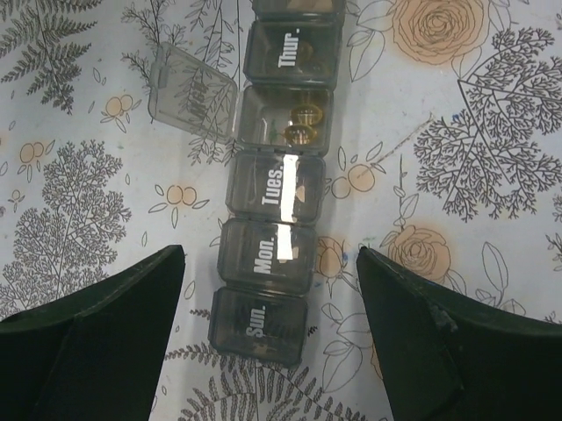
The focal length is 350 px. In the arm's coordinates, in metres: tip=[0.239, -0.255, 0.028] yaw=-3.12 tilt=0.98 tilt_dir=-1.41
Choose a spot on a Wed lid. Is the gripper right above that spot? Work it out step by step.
Wed lid: pixel (194, 96)
Going straight down, the gripper lands at: (270, 255)
Error right in the image ≈ -0.024 m
Error up in the image ≈ 0.061 m
Image right, in the arm's axes = (cos(yaw), sin(yaw)) = (cos(-3.12), sin(-3.12)) = (-1.000, -0.022)
Image up, in the arm's axes = (-sin(yaw), cos(yaw)) = (0.022, -1.000)
Move = error right · image right + error up · image up = -0.024 · (-1.000, -0.022) + 0.061 · (0.022, -1.000) = (0.025, -0.060) m
Goal = tip + move = (0.239, -0.255) + (0.025, -0.060) = (0.264, -0.315) m
Length of the move = √(0.025² + (-0.060)²) = 0.065 m
Lined up (within 0.02 m)? 0.065 ≥ 0.02, so no
